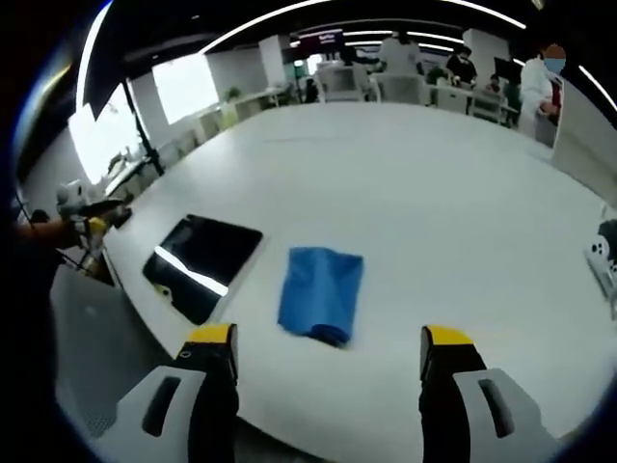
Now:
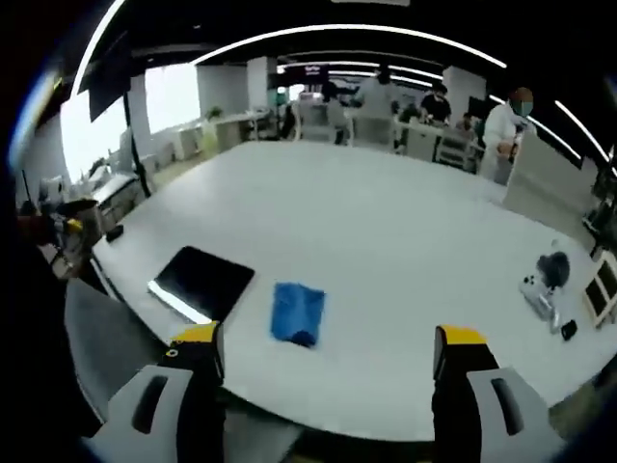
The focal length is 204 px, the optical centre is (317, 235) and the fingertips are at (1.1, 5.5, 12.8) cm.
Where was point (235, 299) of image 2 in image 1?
[238, 269]
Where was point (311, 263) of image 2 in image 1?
[342, 220]
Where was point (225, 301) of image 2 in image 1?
[226, 272]
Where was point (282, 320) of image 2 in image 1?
[297, 306]
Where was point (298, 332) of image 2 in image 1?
[319, 325]
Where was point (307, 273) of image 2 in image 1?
[334, 235]
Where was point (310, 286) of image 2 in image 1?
[339, 251]
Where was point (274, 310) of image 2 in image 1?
[284, 289]
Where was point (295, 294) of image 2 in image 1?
[315, 262]
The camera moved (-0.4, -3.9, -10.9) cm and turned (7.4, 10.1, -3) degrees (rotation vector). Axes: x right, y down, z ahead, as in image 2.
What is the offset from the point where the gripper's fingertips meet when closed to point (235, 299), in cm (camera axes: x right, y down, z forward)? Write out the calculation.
In image 1: (238, 269)
Lens distortion: small
Corrected for the turn = (238, 269) rotated by (-7.4, -10.1, 3) degrees = (187, 296)
Disparity in x = 187 - 235 = -48 px
Pixels from centre = 187 - 317 = -130 px
Depth = (focal length × move right - pixels from centre × move ahead) / disparity = (204 × (-0.4) - (-130) × (-10.9)) / (-48) = (-81.6 - 1417) / (-48) = -1498.6 / (-48) = 31.2 cm
Right of the camera ≈ -13.8 cm
Down from the camera ≈ 10.8 cm
From the fingertips = (right, down, depth) - fingertips = (-13.8, 10.8, 31.2) - (1.1, 5.5, 12.8) = (-14.9, 5.3, 18.4) cm
Would the fingertips close on that exact spot? no
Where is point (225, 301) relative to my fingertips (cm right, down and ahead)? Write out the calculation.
In image 1: (226, 272)
Lens distortion: large, but it has little effect on this depth
Corrected for the turn = (226, 272) rotated by (-7.4, -10.1, 3) degrees = (172, 299)
Disparity in x = 172 - 225 = -53 px
Pixels from centre = 172 - 317 = -145 px
Depth = (focal length × move right - pixels from centre × move ahead) / disparity = (204 × (-0.4) - (-145) × (-10.9)) / (-53) = (-81.6 - 1580.5) / (-53) = -1662.1 / (-53) = 31.4 cm
Right of the camera ≈ -16.1 cm
Down from the camera ≈ 11.4 cm
From the fingertips = (right, down, depth) - fingertips = (-16.1, 11.4, 31.4) - (1.1, 5.5, 12.8) = (-17.2, 5.9, 18.6) cm
Would the fingertips close on that exact spot? no
